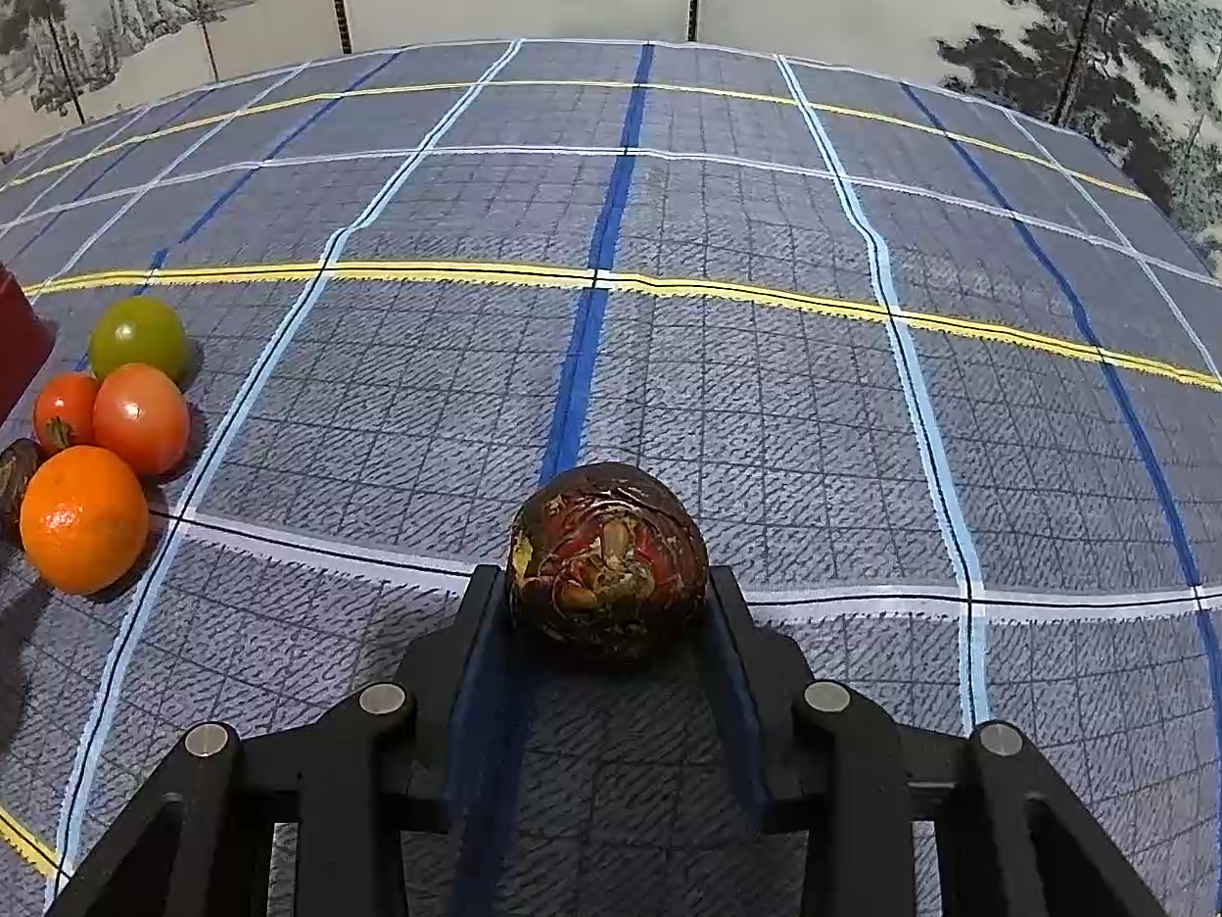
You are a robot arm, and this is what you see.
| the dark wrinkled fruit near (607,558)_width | 3.6 centimeters |
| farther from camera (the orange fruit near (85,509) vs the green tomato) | the green tomato |
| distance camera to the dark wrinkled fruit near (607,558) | 10.0 centimeters |
